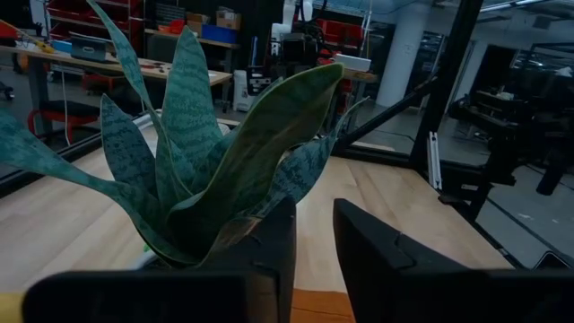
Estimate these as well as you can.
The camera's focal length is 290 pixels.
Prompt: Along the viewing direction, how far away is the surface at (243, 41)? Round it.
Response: approx. 487 cm

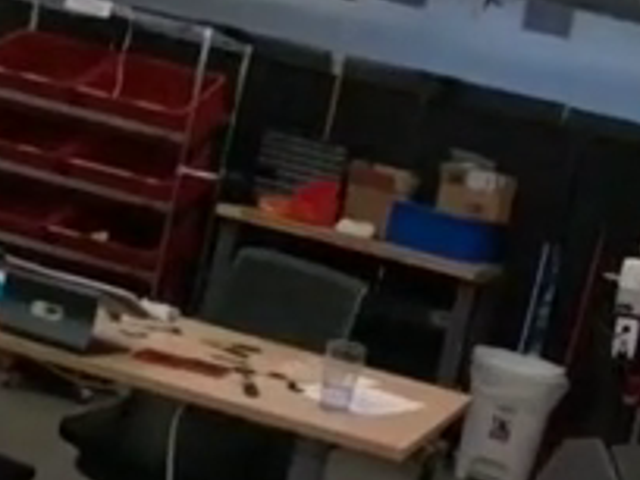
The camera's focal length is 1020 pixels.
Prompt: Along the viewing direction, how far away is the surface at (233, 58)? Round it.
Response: approx. 562 cm

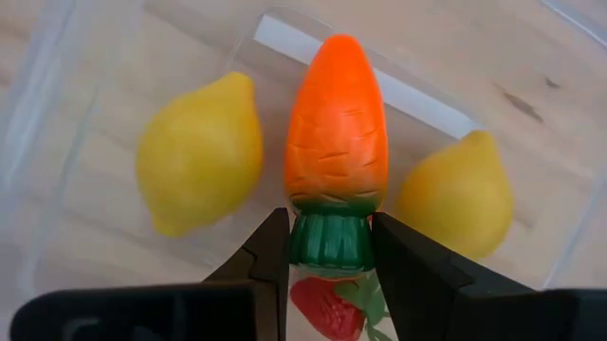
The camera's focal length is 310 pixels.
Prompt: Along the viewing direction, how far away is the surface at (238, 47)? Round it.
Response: approx. 14 cm

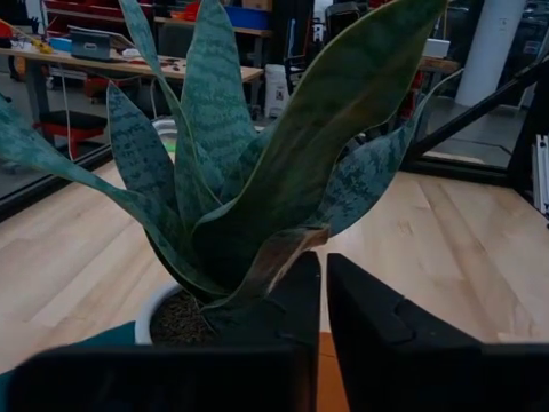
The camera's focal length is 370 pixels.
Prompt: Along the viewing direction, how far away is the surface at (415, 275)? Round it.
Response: approx. 39 cm

